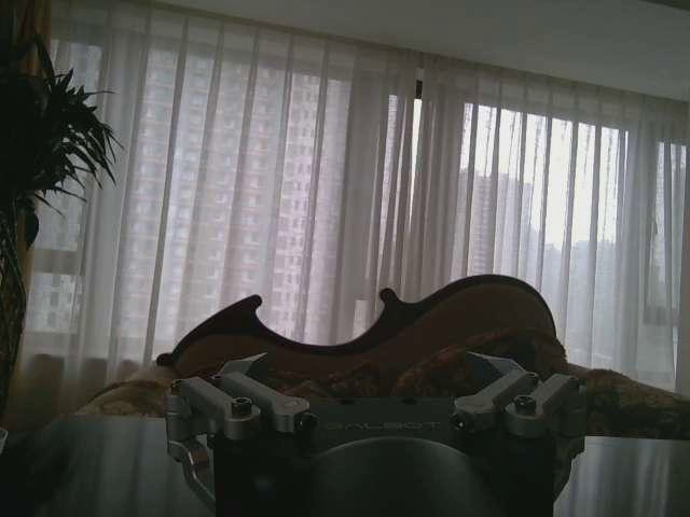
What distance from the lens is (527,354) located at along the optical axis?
1539mm

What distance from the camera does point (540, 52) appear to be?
210.9cm

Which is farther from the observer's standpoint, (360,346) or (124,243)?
(124,243)

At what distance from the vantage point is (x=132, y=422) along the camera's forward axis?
476mm

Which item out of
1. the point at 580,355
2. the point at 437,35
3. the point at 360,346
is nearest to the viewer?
the point at 360,346

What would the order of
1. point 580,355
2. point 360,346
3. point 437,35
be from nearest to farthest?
point 360,346, point 437,35, point 580,355

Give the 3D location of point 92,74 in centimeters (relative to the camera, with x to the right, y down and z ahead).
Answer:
(-127.7, -94.5, 212.5)

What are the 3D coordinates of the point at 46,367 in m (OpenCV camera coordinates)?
(-1.460, 0.519, 2.058)

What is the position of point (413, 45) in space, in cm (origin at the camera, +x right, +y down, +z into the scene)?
(35.3, -112.3, 218.9)

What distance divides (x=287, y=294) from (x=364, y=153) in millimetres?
884

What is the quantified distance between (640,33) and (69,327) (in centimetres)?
298.6

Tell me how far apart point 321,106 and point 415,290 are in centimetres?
113.8

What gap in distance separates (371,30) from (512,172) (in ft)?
3.753

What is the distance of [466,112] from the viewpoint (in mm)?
2484

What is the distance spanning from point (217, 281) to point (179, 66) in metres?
1.139

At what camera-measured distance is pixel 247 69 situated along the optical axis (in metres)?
2.252

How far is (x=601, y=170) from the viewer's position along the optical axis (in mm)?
2605

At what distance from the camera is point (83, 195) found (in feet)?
6.895

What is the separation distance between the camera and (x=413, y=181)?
240.3cm

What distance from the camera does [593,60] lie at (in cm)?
212.0

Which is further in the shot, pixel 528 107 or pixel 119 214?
pixel 528 107

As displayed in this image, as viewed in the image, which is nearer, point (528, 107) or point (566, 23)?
point (566, 23)

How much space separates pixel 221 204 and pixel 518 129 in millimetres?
1781
